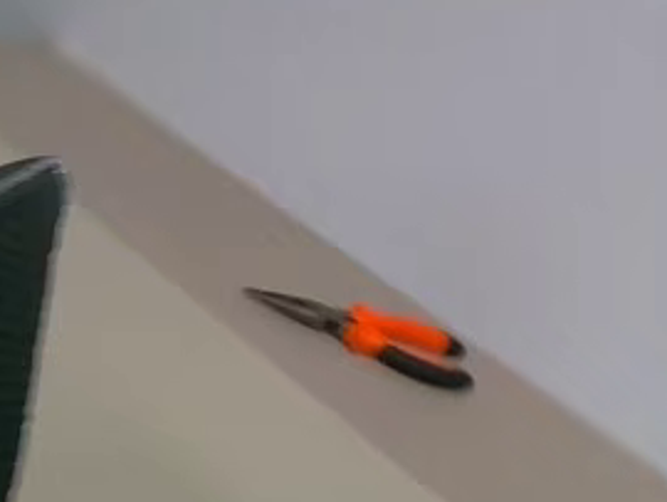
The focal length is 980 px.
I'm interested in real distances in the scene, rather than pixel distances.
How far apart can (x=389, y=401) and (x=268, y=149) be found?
26.2 centimetres

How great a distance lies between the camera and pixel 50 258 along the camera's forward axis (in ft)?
0.322

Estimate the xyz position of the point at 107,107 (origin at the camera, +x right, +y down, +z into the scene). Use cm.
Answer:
(-20.2, -12.9, 86.3)

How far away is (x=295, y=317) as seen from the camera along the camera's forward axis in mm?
660

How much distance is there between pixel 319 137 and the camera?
2.519 feet

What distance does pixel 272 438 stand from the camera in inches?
20.54

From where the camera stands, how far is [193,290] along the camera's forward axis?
633 mm

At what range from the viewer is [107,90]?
87.6 centimetres

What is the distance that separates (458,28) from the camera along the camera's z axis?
70.0 centimetres

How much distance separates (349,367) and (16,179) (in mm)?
556

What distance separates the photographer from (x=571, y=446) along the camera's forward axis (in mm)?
678

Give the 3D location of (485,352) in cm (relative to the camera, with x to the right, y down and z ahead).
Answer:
(11.0, 7.2, 72.2)

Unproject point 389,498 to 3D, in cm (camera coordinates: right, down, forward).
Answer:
(2.9, 12.6, 52.1)

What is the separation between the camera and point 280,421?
54.1cm
